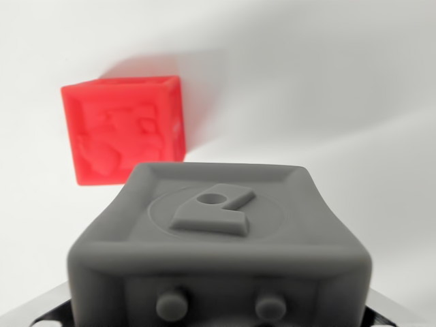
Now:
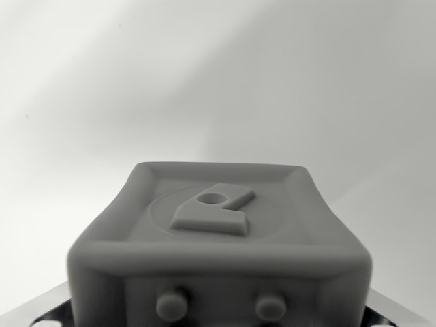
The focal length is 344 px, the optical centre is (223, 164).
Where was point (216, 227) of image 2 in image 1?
moved
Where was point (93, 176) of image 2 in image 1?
out of view
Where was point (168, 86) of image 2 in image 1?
out of view
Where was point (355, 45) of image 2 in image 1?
out of view
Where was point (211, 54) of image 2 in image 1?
out of view
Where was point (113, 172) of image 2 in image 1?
out of view
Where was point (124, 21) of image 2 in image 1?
out of view
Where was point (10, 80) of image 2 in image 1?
out of view
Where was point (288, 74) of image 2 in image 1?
out of view
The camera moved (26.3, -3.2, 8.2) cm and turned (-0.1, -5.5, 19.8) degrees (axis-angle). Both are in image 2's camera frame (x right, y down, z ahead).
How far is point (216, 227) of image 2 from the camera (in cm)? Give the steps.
Match in image 1: it moved, so can't triangulate
Depth ≈ 8.1 cm
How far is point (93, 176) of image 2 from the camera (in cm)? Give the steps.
Match in image 1: out of view, so can't triangulate
Depth ≈ 15.4 cm
